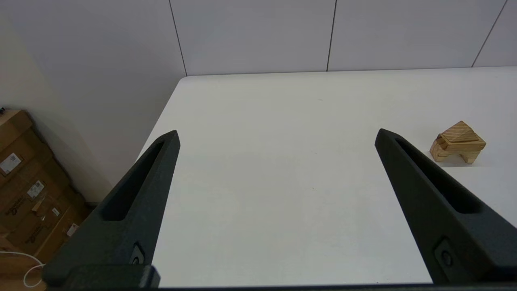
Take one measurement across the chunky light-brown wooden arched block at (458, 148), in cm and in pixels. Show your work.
Physical span ~ 7.5 cm
Opposite edges: (440, 133), (474, 161)
Span in the image = sqrt((474 - 440)**2 + (161 - 133)**2) = 44 px
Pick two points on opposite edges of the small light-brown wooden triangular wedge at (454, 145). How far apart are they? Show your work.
Physical span ~ 7.5 cm
Opposite edges: (441, 133), (472, 163)
Span in the image = sqrt((472 - 441)**2 + (163 - 133)**2) = 43 px
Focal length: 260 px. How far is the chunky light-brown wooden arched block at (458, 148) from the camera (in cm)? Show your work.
Depth = focal length * physical span / span in the image = 260 * 7.5 / 44 = 44.3 cm
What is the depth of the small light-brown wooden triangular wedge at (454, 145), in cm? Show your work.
Depth = focal length * physical span / span in the image = 260 * 7.5 / 43 = 45.3 cm
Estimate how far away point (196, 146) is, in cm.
50.0
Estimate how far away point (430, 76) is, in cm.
69.3
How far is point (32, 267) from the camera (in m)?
0.955
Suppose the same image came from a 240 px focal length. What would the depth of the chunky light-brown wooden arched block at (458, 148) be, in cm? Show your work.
Depth = focal length * physical span / span in the image = 240 * 7.5 / 44 = 40.9 cm
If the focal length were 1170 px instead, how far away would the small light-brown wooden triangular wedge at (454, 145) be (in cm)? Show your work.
Depth = focal length * physical span / span in the image = 1170 * 7.5 / 43 = 204.1 cm
